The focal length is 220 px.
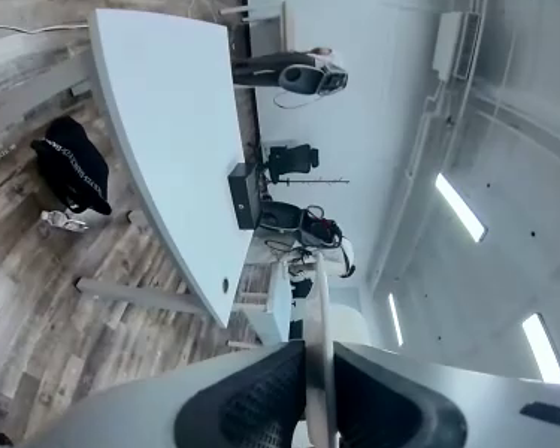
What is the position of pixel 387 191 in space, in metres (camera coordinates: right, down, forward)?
(2.219, -0.688, 4.326)

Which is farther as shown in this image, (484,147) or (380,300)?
(380,300)

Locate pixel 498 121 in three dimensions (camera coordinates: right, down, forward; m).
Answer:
(2.654, -1.331, 1.902)

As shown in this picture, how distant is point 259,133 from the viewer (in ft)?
12.94

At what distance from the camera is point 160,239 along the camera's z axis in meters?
0.52

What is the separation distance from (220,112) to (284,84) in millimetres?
1714

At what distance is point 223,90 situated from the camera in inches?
28.57

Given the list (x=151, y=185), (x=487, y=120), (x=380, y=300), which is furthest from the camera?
(x=380, y=300)

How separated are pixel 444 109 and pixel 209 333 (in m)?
4.24

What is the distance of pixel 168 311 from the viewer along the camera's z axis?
5.199 feet

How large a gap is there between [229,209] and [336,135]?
137.70 inches

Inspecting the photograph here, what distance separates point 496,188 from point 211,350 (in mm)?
4196

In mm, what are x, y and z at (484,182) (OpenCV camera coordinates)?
(3044, -658, 2555)

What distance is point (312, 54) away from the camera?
6.610 feet

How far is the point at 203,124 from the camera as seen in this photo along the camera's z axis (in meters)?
0.62

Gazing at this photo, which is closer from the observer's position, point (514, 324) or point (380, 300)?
point (514, 324)

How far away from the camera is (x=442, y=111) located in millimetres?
2619

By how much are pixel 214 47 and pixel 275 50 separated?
10.363ft

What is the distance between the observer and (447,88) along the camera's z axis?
2.40 m

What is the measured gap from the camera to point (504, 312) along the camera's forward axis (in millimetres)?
2072

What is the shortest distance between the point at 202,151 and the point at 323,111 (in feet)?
11.43

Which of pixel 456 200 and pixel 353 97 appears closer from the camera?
pixel 456 200

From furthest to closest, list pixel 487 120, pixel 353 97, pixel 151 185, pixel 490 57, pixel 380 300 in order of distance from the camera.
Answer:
pixel 380 300, pixel 353 97, pixel 487 120, pixel 490 57, pixel 151 185
